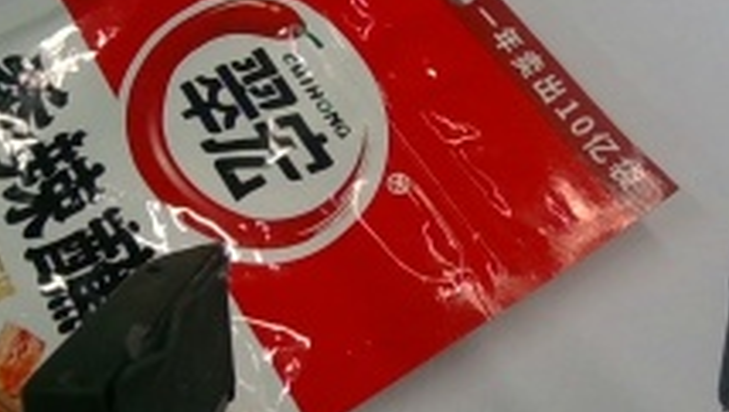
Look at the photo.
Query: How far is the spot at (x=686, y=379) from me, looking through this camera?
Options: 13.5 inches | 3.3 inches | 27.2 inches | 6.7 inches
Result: 6.7 inches
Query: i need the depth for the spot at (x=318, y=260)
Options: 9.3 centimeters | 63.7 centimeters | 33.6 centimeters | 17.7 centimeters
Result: 17.7 centimeters
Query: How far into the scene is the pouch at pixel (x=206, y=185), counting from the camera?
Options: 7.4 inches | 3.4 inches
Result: 7.4 inches
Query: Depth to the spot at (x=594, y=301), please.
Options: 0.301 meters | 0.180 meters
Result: 0.180 meters
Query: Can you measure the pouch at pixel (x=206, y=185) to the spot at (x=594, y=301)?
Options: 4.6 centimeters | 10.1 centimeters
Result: 10.1 centimeters
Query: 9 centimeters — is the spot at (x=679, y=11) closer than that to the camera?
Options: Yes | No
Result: No
